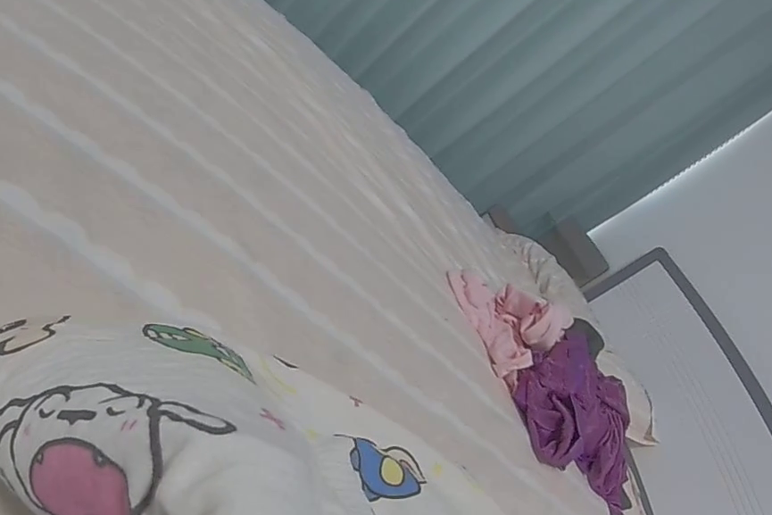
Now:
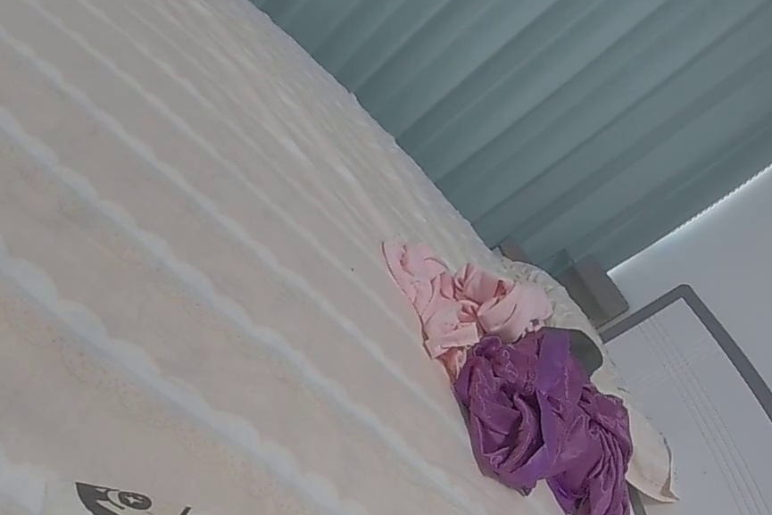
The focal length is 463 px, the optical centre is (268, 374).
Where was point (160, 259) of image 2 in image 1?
[383, 373]
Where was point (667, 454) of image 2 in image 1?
[648, 405]
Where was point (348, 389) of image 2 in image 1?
[475, 429]
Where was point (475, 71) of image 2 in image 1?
[470, 54]
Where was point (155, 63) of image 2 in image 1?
[285, 147]
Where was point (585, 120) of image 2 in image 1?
[570, 96]
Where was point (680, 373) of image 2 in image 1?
[658, 331]
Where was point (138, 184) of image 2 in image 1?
[347, 306]
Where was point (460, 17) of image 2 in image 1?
[457, 2]
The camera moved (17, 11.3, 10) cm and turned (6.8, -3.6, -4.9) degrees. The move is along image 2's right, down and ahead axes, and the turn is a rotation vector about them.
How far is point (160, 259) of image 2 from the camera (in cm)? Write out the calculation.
Same point in image 1: (383, 373)
Lens distortion: small
Without the rotation = (383, 373) rotated by (-6.8, 3.6, 4.9) degrees = (413, 440)
Shift in x = 413 − 160 = 253 px
Pixels from centre = 413 − 268 = 145 px
Depth = (focal length × move right − pixels from centre × move ahead) / shift = (463 × 17 − 145 × 10) / 253 = (7871 − 1450) / 253 = 6421 / 253 = 25.4 cm
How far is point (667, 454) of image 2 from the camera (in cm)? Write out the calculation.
Same point in image 1: (648, 405)
Lens distortion: too large to triangulate
Estimated depth ≈ 91.7 cm
